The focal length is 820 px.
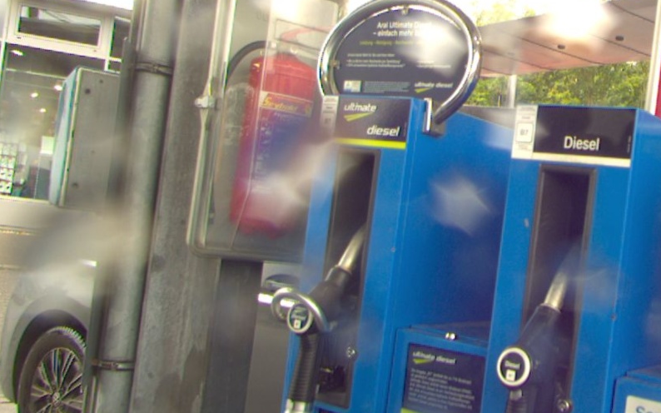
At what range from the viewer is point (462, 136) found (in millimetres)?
1363

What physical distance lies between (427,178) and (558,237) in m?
0.52

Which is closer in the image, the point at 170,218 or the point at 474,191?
the point at 474,191

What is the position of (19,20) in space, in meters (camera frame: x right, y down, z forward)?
(-4.81, -2.87, 14.62)

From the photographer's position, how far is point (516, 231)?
165 centimetres

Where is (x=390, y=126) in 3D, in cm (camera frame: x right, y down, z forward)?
(11, -14, 147)

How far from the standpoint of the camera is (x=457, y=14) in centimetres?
140

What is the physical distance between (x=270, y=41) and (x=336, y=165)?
1.55 feet

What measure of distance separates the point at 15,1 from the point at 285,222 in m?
13.9

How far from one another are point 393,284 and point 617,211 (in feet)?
5.95

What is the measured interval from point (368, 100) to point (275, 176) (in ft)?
1.18

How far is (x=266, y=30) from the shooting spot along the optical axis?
1.99 meters

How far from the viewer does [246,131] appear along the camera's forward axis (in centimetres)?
190

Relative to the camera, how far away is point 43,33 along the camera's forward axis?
1811cm

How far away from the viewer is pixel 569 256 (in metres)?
1.75

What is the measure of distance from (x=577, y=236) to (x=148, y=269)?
249 cm

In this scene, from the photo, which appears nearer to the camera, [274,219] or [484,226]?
[484,226]

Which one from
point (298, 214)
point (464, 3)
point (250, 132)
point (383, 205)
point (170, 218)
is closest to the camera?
point (464, 3)

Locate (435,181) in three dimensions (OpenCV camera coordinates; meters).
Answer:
(0.18, -0.04, 1.41)

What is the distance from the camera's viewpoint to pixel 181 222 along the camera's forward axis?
2116 mm

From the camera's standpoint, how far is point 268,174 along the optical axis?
192 cm

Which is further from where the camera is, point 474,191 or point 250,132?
point 250,132

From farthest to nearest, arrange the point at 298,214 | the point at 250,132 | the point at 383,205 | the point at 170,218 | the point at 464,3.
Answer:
the point at 170,218 > the point at 298,214 > the point at 250,132 > the point at 383,205 > the point at 464,3
